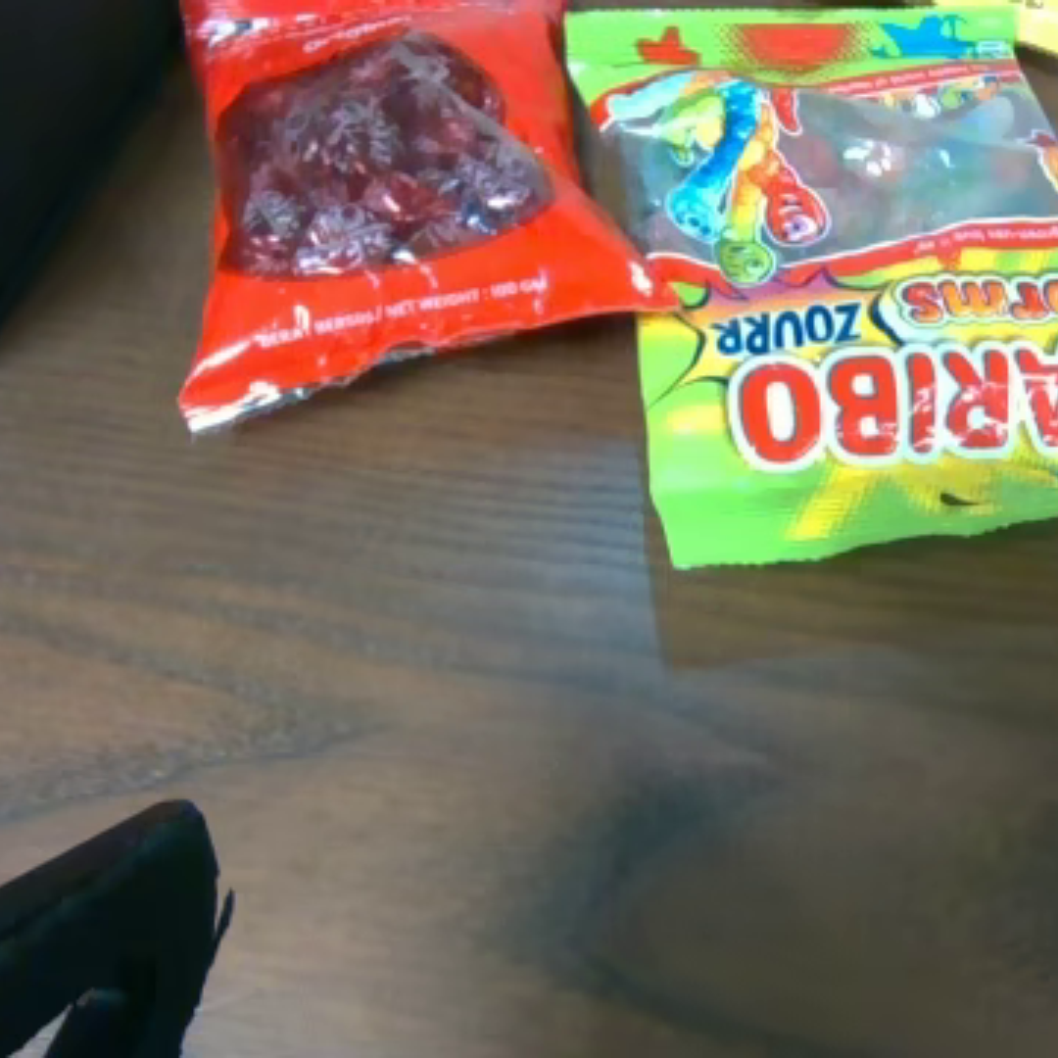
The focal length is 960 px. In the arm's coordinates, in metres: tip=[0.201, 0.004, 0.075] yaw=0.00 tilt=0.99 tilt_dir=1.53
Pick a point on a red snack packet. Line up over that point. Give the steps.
Red snack packet: at (415, 236)
Spot straight below the gripper: (635, 979)
Offset right in the picture ≈ -0.054 m
Offset up in the picture ≈ 0.150 m
Picture right, in the arm's axes = (cos(yaw), sin(yaw)) = (cos(0.00), sin(0.00)) = (1.000, 0.000)
Picture up, in the arm's axes = (-sin(yaw), cos(yaw)) = (0.000, 1.000)
Move = offset right × picture right + offset up × picture up = -0.054 × (1.000, 0.000) + 0.150 × (0.000, 1.000) = (-0.054, 0.150) m
Goal = tip + move = (0.201, 0.004) + (-0.054, 0.150) = (0.147, 0.154) m
Distance to move = √((-0.054)² + 0.150²) = 0.159 m
Lined up already (within 0.02 m)? 0.159 ≥ 0.02, so no
